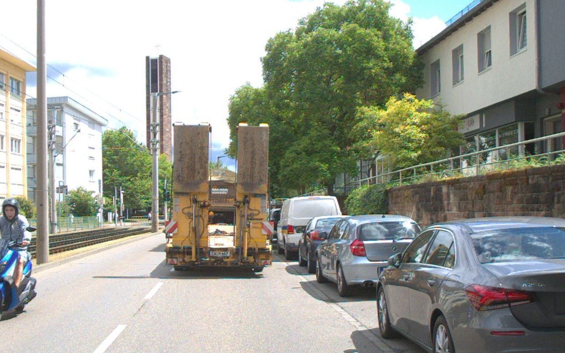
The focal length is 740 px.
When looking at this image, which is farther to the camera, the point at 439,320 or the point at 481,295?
the point at 439,320

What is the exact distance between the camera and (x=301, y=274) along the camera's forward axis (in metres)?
18.3

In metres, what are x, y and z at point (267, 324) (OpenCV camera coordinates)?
(-0.21, 1.98, 10.28)

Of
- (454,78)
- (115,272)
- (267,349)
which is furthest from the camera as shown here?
(454,78)

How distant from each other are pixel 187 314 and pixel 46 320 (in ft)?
6.87

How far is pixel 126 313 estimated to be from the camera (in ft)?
35.4

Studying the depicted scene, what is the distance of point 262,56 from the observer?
30215 mm

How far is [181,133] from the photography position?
16.9 metres

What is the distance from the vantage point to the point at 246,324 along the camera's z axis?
1021cm

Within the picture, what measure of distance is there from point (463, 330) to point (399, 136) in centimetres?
1669

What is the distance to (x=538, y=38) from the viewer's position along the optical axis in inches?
804

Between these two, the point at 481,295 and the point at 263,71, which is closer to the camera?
the point at 481,295

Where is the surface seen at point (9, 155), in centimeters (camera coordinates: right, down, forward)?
(-2443, -185, 6442)

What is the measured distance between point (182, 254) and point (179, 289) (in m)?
2.64

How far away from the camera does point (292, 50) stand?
28.6 meters

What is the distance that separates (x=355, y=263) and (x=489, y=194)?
2616 millimetres

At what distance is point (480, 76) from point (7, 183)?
5010 cm

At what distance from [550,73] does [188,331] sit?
14.2 m

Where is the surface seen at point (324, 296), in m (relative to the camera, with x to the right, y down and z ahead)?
(0.78, 2.13, 13.65)

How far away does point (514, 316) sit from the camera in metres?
5.81

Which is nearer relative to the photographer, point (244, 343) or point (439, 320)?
point (439, 320)

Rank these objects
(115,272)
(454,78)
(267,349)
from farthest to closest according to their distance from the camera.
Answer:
(454,78) → (115,272) → (267,349)

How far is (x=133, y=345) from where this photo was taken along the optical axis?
27.0 ft
